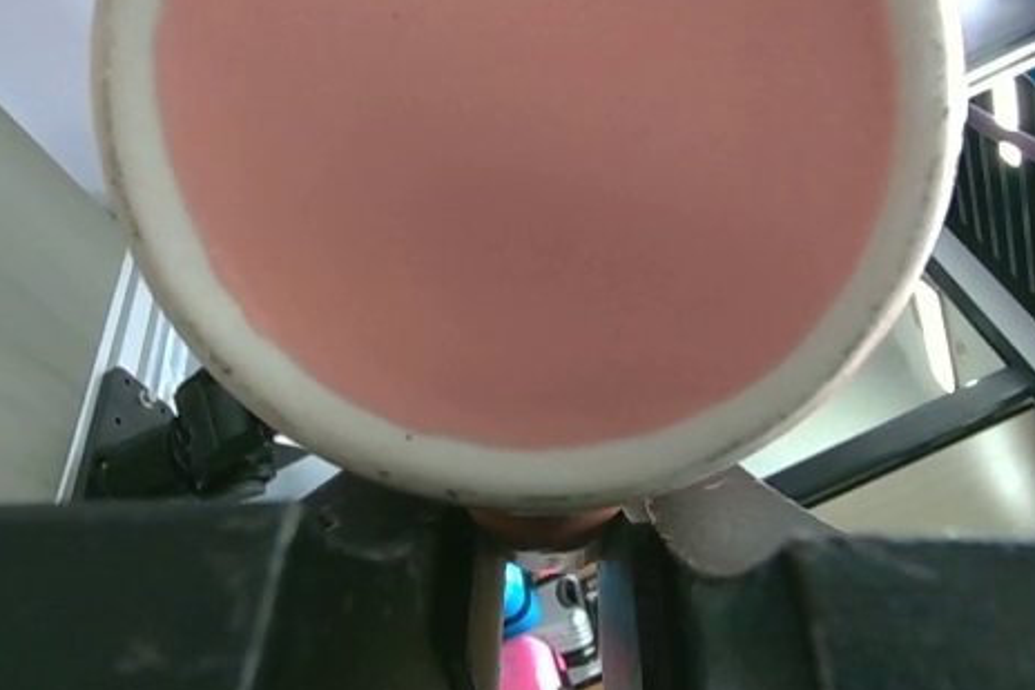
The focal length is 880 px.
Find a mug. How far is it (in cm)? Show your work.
Location: (527, 39)
Edges: (97, 108), (962, 108)
Size in the image = 962 - 97 = 865 px
Real size: about 7.2 cm
Depth = focal length * real size / size in the image = 880 * 7.2 / 865 = 7.3 cm
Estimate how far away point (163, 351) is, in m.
0.744
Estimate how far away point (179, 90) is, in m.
0.073
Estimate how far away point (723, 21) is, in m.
0.070
